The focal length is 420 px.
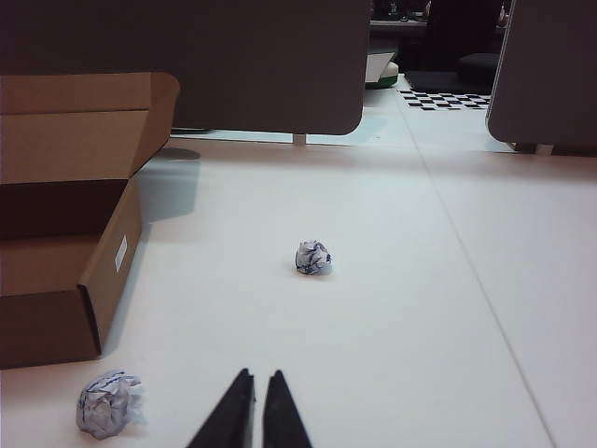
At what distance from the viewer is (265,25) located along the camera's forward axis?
622 millimetres

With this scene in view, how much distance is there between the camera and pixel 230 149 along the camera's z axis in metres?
0.68

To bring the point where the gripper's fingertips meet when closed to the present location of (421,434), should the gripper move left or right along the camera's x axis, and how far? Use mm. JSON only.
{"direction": "right", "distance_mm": 80}

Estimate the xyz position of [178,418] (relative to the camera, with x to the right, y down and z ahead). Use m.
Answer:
(-0.077, 0.120, 0.262)

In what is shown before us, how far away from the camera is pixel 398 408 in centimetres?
27.5

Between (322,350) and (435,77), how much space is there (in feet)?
3.80

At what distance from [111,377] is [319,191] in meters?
0.35

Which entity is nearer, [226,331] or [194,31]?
[226,331]

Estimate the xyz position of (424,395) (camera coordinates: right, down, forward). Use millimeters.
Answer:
(81, 115, 284)

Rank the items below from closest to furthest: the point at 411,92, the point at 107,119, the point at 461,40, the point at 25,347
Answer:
1. the point at 25,347
2. the point at 107,119
3. the point at 411,92
4. the point at 461,40

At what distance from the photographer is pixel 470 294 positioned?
1.244ft

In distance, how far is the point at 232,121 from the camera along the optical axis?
0.70 metres

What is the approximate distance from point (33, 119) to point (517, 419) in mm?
598

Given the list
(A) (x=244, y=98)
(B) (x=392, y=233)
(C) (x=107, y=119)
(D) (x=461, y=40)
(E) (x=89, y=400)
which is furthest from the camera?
(D) (x=461, y=40)

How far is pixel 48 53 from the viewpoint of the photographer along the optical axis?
662 millimetres

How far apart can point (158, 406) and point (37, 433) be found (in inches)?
2.69

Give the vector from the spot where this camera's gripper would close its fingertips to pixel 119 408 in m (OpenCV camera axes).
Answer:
(-0.098, 0.071, 0.153)

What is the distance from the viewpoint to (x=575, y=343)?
332mm

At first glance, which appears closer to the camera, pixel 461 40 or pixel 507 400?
pixel 507 400

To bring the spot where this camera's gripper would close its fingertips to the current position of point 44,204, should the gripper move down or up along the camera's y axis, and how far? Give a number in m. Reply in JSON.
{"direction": "up", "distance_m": 0.055}

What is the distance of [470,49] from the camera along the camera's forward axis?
147.1 centimetres

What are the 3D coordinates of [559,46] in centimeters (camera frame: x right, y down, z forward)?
(37.0, -25.6, 61.6)

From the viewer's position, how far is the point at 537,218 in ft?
1.68

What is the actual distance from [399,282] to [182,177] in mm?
337

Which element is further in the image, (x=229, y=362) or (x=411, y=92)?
(x=411, y=92)

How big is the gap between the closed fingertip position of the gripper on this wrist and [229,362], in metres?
0.22

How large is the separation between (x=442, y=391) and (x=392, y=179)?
35.9 cm
